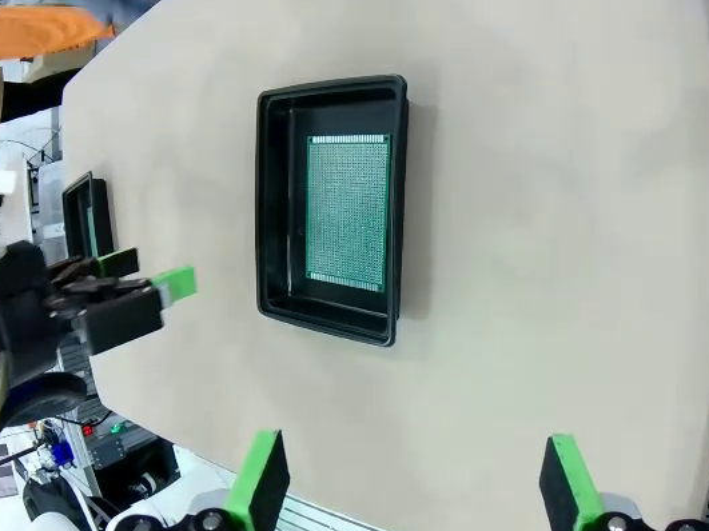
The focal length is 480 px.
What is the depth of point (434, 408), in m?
0.370
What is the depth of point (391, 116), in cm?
32.9
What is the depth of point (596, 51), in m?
0.247
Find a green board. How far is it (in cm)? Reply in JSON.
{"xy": [346, 164], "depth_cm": 35.8}
